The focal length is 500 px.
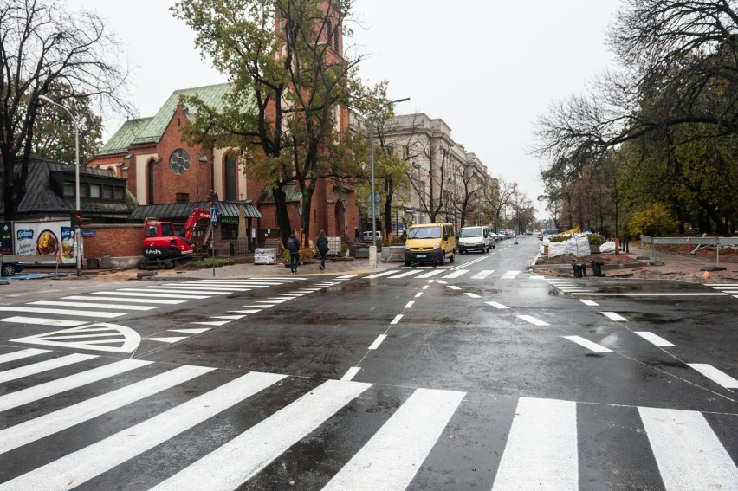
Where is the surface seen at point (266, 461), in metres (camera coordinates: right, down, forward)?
(-0.77, 1.63, 3.72)

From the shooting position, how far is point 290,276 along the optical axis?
2205 centimetres

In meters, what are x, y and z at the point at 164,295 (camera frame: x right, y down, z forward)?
(-6.38, 1.57, 15.43)

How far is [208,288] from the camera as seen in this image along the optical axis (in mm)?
17516

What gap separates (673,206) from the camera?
39188mm

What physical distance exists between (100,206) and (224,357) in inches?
1461

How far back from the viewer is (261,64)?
2828cm

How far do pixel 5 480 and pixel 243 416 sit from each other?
1864 mm

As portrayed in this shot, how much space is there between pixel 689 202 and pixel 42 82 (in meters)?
43.0

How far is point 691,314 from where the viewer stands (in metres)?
10.2

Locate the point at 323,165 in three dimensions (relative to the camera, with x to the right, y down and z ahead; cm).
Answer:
(-292, -511, 3175)

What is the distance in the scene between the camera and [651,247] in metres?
31.0

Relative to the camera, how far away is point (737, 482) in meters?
3.29

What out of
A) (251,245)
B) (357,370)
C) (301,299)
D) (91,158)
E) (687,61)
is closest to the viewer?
(357,370)

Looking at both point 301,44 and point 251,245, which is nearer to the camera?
point 301,44

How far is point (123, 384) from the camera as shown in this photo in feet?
19.9

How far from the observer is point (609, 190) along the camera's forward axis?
5131cm

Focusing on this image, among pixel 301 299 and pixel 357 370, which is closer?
pixel 357 370

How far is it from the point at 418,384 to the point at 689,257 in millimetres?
25761

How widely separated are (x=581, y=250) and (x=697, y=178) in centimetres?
1130

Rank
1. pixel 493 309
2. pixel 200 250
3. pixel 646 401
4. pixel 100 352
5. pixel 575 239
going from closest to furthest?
pixel 646 401 → pixel 100 352 → pixel 493 309 → pixel 575 239 → pixel 200 250

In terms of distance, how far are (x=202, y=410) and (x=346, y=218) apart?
45048mm

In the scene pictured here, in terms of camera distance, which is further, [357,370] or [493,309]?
[493,309]
